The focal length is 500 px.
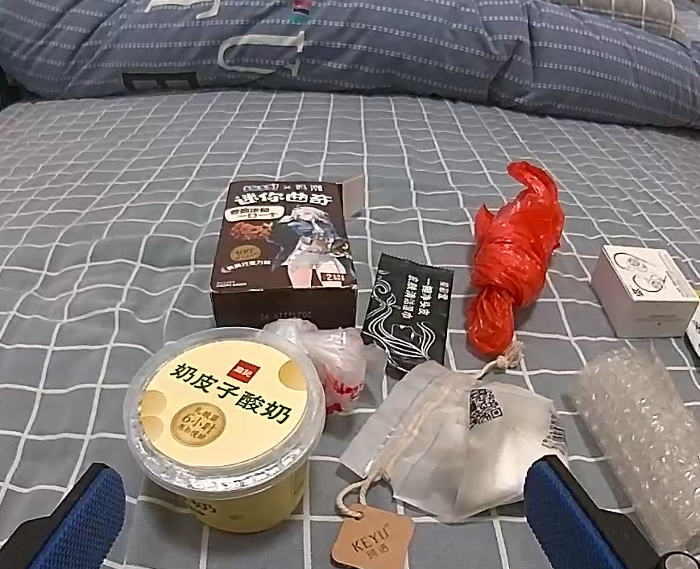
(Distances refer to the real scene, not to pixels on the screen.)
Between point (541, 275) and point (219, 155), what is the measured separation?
16.79 inches

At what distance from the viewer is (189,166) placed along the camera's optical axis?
57.0 centimetres

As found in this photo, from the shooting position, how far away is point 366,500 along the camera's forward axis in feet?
0.763

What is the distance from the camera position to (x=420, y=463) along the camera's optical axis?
0.236 m

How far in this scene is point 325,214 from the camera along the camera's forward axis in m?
0.367

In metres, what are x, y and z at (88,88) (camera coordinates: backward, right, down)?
(-0.838, -0.512, -0.406)

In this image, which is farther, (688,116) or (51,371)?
(688,116)

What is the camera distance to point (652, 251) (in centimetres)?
37.1

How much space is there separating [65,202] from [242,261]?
1.051 ft

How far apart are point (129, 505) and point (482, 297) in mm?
254

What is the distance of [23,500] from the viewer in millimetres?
214

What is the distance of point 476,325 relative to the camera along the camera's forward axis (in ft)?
1.070

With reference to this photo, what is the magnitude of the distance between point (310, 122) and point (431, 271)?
1.346 ft

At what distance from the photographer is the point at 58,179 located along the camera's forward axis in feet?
1.801

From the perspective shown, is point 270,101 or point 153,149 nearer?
point 153,149

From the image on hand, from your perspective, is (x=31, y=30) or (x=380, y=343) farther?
(x=31, y=30)

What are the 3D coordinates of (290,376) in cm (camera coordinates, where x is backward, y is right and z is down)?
(-21.1, -2.6, 4.0)
